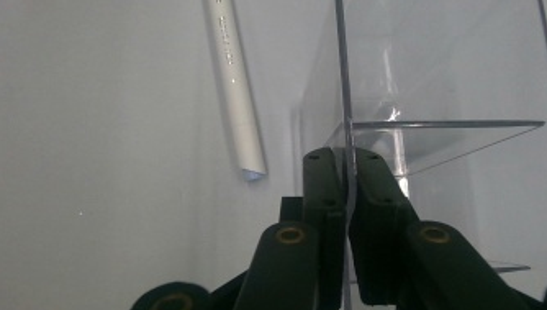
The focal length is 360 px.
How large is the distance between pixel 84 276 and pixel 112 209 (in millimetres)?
32

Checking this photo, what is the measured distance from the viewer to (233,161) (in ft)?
0.619

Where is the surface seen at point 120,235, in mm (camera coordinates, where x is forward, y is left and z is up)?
(176, 73, -38)

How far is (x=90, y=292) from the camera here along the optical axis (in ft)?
0.555

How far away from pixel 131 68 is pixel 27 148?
63 millimetres

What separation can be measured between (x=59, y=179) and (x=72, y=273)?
45 millimetres

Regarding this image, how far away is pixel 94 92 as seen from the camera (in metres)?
0.189

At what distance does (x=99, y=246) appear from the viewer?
0.174 meters

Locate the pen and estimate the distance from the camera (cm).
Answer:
[231,63], 18.6 cm

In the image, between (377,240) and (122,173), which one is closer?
(377,240)

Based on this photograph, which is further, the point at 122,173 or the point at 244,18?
the point at 244,18

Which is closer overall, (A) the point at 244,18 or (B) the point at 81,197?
(B) the point at 81,197

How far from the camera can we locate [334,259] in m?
0.073

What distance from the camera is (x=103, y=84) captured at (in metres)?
0.190

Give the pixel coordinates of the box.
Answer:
[446, 122]

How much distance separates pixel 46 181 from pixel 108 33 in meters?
0.082

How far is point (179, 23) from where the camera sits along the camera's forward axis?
202mm

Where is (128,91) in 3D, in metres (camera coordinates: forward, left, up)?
(0.191, 0.075, 0.033)

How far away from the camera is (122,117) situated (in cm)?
18.8
